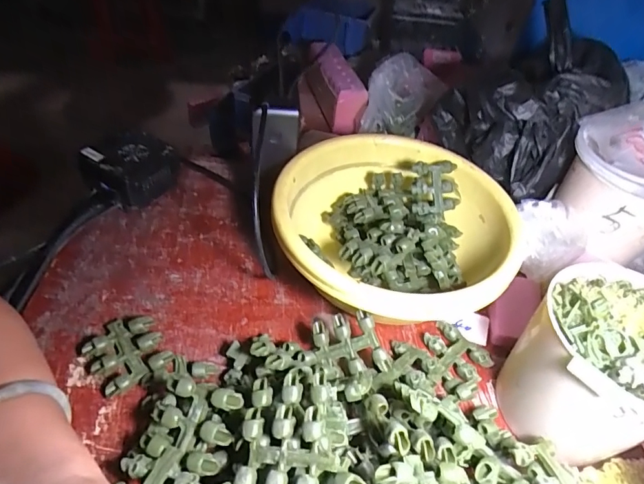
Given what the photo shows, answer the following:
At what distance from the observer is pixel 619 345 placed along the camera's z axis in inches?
10.89

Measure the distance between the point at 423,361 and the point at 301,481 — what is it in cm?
15.0

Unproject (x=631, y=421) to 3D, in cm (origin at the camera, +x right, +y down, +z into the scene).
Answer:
(19.0, 11.0, 26.6)

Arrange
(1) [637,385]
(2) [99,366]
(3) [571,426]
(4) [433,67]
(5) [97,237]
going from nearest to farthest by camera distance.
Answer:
(1) [637,385] < (3) [571,426] < (2) [99,366] < (5) [97,237] < (4) [433,67]

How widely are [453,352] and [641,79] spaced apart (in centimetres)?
50.6

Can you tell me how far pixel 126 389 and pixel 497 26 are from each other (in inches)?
28.86

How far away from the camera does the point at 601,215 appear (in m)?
0.419

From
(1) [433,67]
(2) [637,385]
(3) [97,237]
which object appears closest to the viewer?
(2) [637,385]

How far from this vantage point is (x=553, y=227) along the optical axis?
0.431 meters

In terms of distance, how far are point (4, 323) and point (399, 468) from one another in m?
0.290

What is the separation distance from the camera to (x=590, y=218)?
1.392ft

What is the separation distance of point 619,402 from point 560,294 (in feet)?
0.251

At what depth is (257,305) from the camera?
412 mm

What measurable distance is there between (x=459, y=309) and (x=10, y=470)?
1.007ft

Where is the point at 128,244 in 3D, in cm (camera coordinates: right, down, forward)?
(-19.7, 0.2, 44.0)

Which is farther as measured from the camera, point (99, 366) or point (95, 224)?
point (95, 224)

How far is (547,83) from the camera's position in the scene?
446 mm

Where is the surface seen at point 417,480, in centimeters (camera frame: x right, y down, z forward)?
(5.5, 13.7, 24.9)

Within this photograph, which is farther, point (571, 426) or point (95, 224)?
point (95, 224)

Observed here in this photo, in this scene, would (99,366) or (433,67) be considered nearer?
(99,366)

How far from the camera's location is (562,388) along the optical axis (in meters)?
0.289

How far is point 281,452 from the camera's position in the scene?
26.8 centimetres

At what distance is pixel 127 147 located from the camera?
472mm
